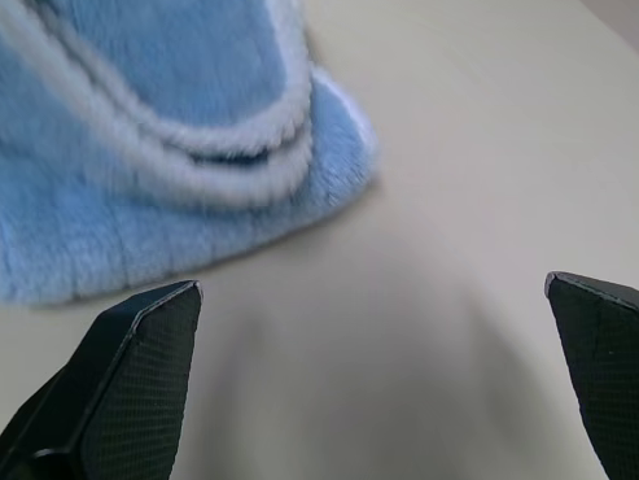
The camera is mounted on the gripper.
Operator: If you stretched a string from the spot at (414, 393) straight to the spot at (92, 404), how long would it be? Tell me briefly.
Robot: roughly 95 millimetres
Operator: If you stretched a string from the spot at (349, 443) straight to the spot at (248, 444), how long would it be? Tell me briefly.
Robot: roughly 25 millimetres
Operator: If you stretched a string from the spot at (284, 347) straight to the spot at (162, 301), how long would it be? Tell me briefly.
Robot: roughly 54 millimetres
Operator: Compute the depth of the spot at (284, 347) in camera coordinates. Tell me briefly.
Robot: Looks like 133 millimetres.
Operator: Which has the larger distance to the camera, the spot at (248, 444) or the spot at (311, 301)? Tell me briefly.
Robot: The spot at (311, 301) is deeper.
Operator: Which one's nearer, the spot at (414, 393) or the spot at (162, 301)? Tell me briefly.
Robot: Going with the spot at (162, 301).
